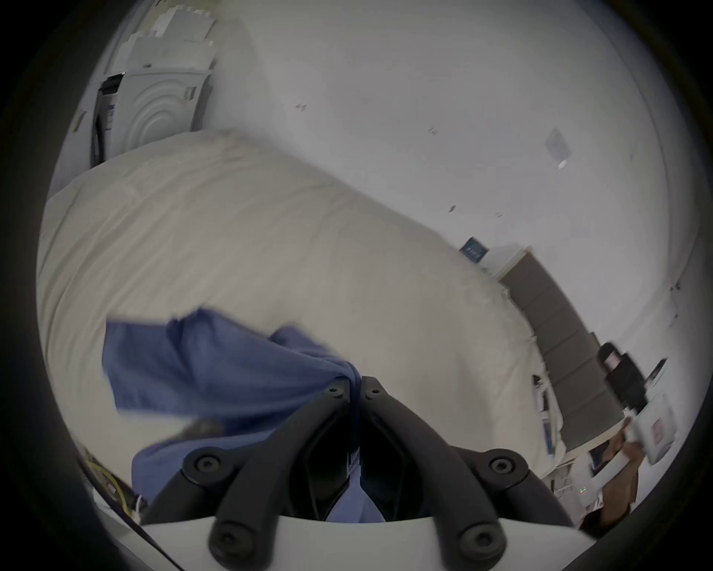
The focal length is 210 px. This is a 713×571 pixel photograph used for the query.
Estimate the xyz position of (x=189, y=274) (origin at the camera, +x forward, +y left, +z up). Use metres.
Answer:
(0.274, 0.274, 0.019)

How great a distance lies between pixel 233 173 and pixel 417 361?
0.729 meters

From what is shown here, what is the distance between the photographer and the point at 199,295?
10.45 inches

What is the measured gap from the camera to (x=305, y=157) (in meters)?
0.956

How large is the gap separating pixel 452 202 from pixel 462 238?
243 millimetres

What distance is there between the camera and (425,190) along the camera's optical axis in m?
1.021

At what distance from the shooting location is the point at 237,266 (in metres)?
0.336

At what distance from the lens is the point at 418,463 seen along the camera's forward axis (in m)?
0.046

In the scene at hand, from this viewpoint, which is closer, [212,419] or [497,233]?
[212,419]

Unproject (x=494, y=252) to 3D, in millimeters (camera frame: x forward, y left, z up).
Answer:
(1197, -908, 225)

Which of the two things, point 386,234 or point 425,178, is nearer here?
point 386,234

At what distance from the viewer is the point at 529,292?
37.15 inches

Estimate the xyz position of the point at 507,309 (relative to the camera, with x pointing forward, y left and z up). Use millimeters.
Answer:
(901, -775, -121)

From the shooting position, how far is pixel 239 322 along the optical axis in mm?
278

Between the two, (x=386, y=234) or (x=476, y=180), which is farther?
(x=476, y=180)

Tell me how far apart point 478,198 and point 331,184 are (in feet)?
2.671

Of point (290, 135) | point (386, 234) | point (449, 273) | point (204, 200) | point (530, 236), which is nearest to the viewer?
point (204, 200)

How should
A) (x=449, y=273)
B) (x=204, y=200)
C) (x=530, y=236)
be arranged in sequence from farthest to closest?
(x=530, y=236)
(x=449, y=273)
(x=204, y=200)

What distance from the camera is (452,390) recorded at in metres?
0.399

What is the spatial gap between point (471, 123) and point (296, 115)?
885mm

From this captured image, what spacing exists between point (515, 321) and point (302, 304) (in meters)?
1.024

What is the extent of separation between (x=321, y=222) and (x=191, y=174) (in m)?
0.425

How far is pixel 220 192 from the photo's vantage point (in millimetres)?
436
